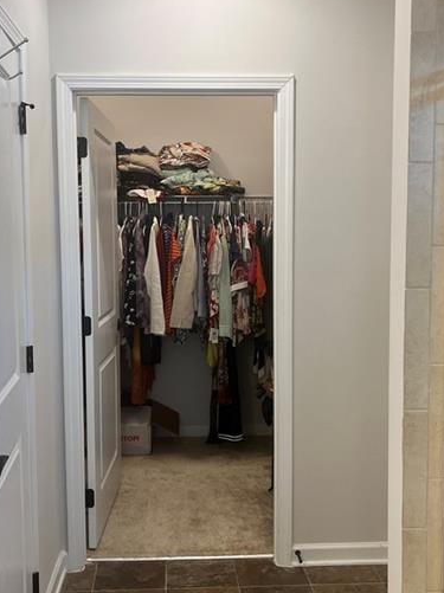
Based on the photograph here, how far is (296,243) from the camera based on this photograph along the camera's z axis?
2556mm

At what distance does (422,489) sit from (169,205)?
271 cm

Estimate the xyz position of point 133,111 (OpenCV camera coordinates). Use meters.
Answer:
(-0.63, -1.31, 4.18)

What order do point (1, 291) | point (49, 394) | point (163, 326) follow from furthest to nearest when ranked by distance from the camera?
point (163, 326) > point (49, 394) > point (1, 291)

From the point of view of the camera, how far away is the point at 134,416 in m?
4.03

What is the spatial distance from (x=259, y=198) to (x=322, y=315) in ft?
5.34

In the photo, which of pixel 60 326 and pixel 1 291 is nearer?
pixel 1 291

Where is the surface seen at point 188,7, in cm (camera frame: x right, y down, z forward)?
(-14, -120, 244)

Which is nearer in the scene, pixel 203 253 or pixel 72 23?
pixel 72 23

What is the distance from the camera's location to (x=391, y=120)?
8.40ft

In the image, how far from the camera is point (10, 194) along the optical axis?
5.58ft

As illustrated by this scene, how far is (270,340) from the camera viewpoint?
12.9ft

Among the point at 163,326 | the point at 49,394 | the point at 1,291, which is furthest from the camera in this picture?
the point at 163,326

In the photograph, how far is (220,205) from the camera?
3.96 meters

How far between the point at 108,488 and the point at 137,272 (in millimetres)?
1327

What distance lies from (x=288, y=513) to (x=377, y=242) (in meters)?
1.26

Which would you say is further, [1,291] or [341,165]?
[341,165]

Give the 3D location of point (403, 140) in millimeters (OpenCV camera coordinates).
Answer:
(506, -438, 1675)

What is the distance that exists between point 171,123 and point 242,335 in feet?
5.32

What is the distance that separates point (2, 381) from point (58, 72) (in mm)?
1406

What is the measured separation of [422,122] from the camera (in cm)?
165

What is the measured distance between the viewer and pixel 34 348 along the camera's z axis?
206cm

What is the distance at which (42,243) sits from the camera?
219 cm
